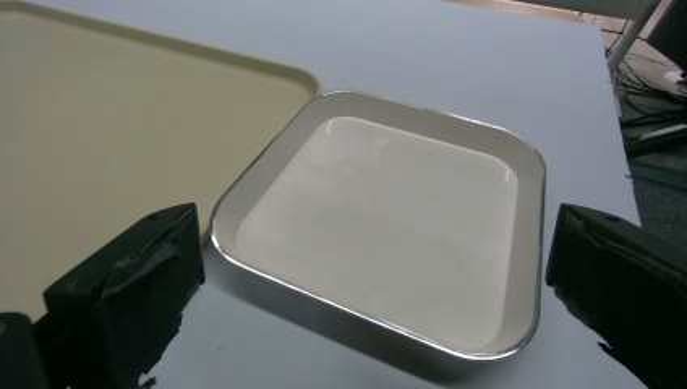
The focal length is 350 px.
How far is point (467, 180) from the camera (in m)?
0.216
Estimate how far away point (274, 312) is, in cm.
16.1
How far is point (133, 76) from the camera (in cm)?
28.3
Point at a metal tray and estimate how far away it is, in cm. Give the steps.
Location: (378, 214)
Opposite edges: (234, 185), (541, 261)
Span in pixels = sqrt((541 - 234)**2 + (261 - 185)**2) = 316 px
Actual span ~ 16.1 cm
Depth = focal length * actual span / span in pixels = 350 * 16.1 / 316 = 17.8 cm
